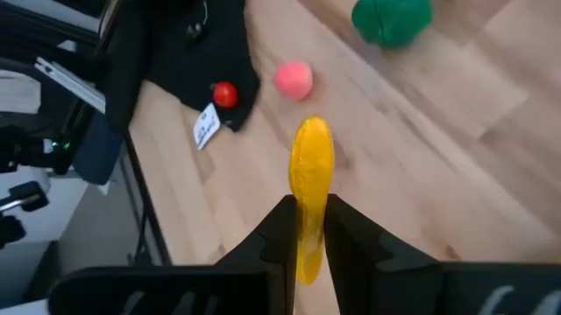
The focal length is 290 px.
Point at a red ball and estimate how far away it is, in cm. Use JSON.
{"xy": [224, 90], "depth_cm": 29.3}
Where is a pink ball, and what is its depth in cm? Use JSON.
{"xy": [293, 80], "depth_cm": 23.5}
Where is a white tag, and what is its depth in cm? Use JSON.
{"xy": [207, 125], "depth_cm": 33.2}
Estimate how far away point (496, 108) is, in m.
0.167
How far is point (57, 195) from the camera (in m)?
2.847
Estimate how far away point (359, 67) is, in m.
0.224
